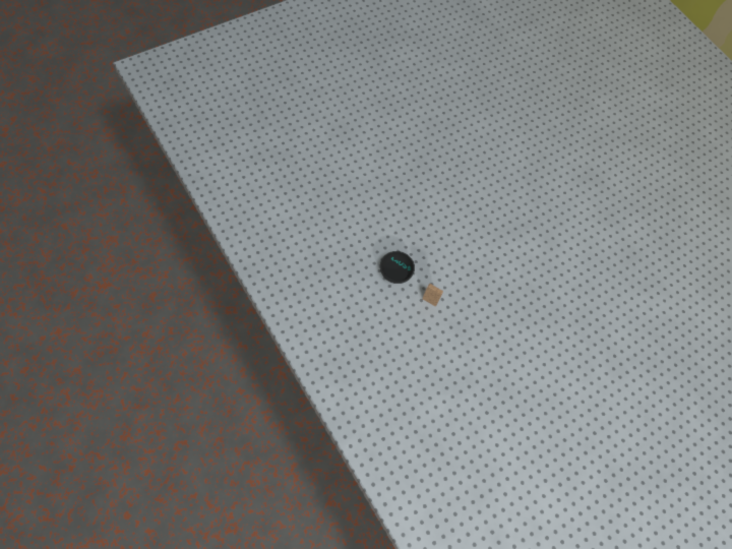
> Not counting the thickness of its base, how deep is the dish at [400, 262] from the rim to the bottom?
17 mm.
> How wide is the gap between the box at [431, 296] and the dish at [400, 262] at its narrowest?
34 mm.
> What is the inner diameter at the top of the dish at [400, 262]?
54 mm.
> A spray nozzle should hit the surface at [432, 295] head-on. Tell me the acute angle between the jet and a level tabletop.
1 degree.
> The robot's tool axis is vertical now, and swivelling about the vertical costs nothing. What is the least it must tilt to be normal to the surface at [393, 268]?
0 degrees.
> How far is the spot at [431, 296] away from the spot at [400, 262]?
89 mm.
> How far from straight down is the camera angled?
26 degrees.
